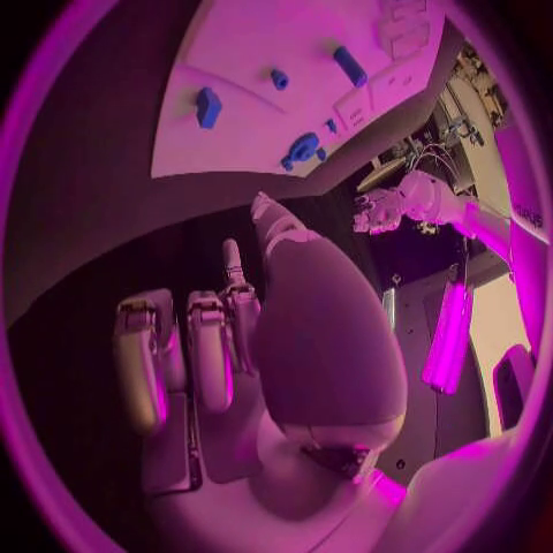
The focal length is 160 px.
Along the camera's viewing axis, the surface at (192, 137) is 12.5 centimeters out.
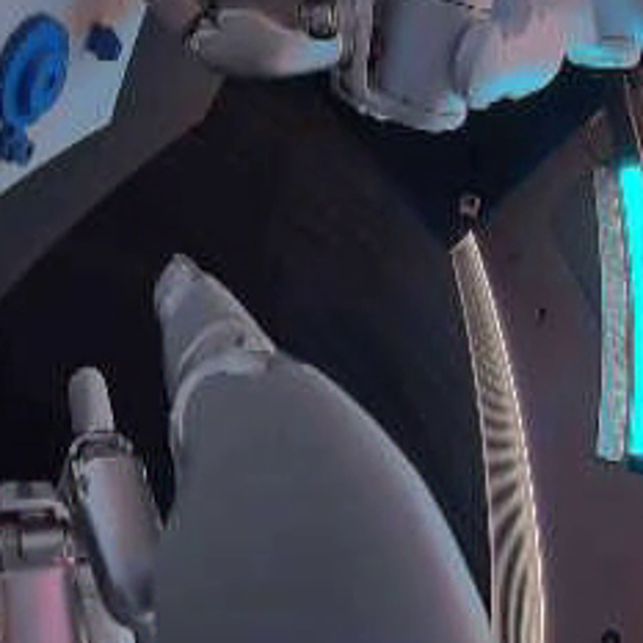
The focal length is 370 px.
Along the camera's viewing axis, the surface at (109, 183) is 43.0 centimeters out.
